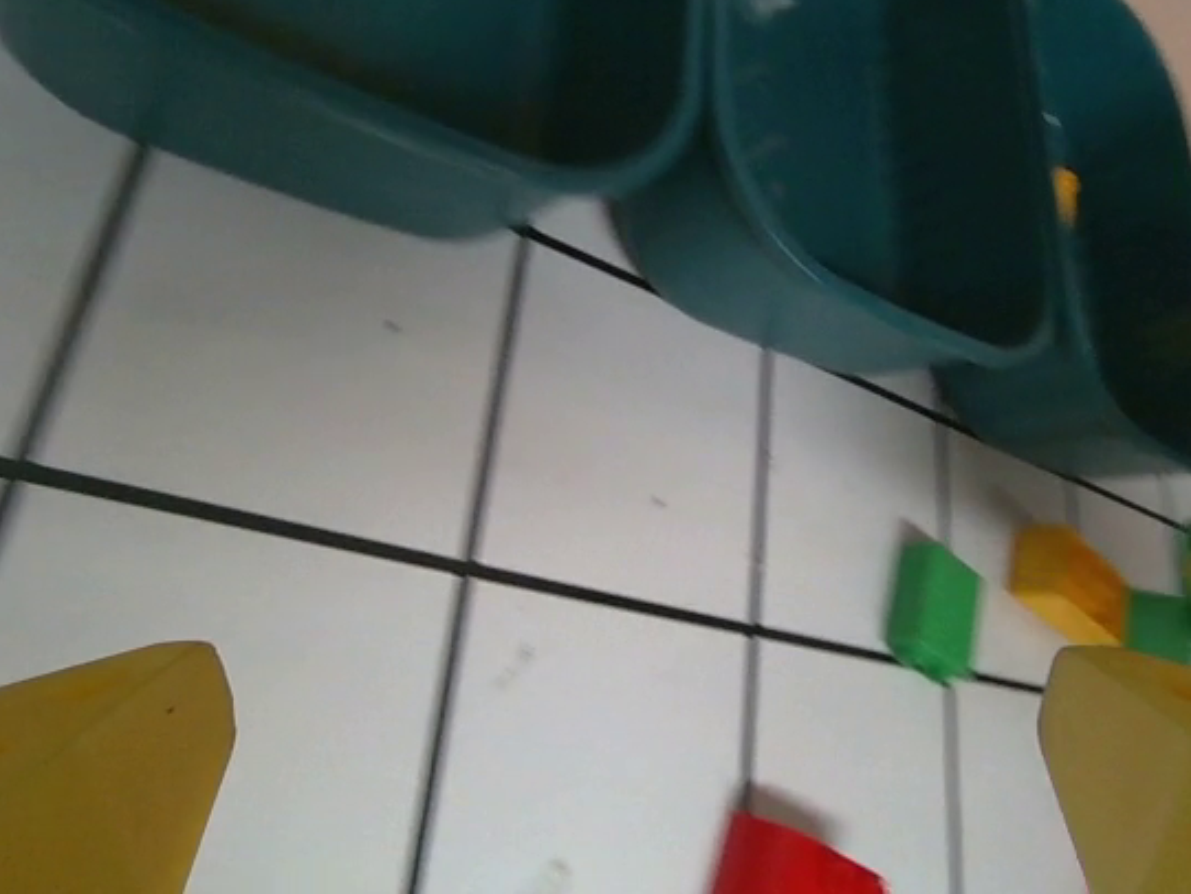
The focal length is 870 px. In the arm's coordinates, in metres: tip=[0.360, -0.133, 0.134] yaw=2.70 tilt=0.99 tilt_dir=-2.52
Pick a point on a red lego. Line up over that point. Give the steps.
Red lego: pixel (767, 859)
Spot straight below the gripper: (289, 691)
Offset right in the picture ≈ 0.130 m
Offset up in the picture ≈ -0.043 m
Picture right, in the arm's axes = (cos(yaw), sin(yaw)) = (cos(2.70), sin(2.70)) = (-0.904, 0.427)
Picture up, in the arm's axes = (-sin(yaw), cos(yaw)) = (-0.427, -0.904)
Move = offset right × picture right + offset up × picture up = 0.130 × (-0.904, 0.427) + (-0.043) × (-0.427, -0.904) = (-0.099, 0.094) m
Goal = tip + move = (0.360, -0.133) + (-0.099, 0.094) = (0.261, -0.039) m
Distance to move = √((-0.099)² + 0.094²) = 0.137 m
Already lined up (within 0.02 m)? 0.137 ≥ 0.02, so no
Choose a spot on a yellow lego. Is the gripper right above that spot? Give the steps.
Yellow lego: pixel (1064, 584)
Spot straight below the gripper: (289, 691)
Offset right in the picture ≈ 0.289 m
Offset up in the picture ≈ 0.040 m
Picture right, in the arm's axes = (cos(yaw), sin(yaw)) = (cos(2.70), sin(2.70)) = (-0.904, 0.427)
Picture up, in the arm's axes = (-sin(yaw), cos(yaw)) = (-0.427, -0.904)
Move = offset right × picture right + offset up × picture up = 0.289 × (-0.904, 0.427) + 0.040 × (-0.427, -0.904) = (-0.278, 0.087) m
Goal = tip + move = (0.360, -0.133) + (-0.278, 0.087) = (0.082, -0.046) m
Distance to move = √((-0.278)² + 0.087²) = 0.291 m
Lined up (within 0.02 m)? 0.291 ≥ 0.02, so no
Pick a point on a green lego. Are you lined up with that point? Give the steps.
Green lego: pixel (932, 613)
Spot straight below the gripper: (289, 691)
Offset right in the picture ≈ 0.210 m
Offset up in the picture ≈ 0.026 m
Picture right, in the arm's axes = (cos(yaw), sin(yaw)) = (cos(2.70), sin(2.70)) = (-0.904, 0.427)
Picture up, in the arm's axes = (-sin(yaw), cos(yaw)) = (-0.427, -0.904)
Move = offset right × picture right + offset up × picture up = 0.210 × (-0.904, 0.427) + 0.026 × (-0.427, -0.904) = (-0.201, 0.066) m
Goal = tip + move = (0.360, -0.133) + (-0.201, 0.066) = (0.159, -0.067) m
Distance to move = √((-0.201)² + 0.066²) = 0.212 m
Lined up (within 0.02 m)? 0.212 ≥ 0.02, so no
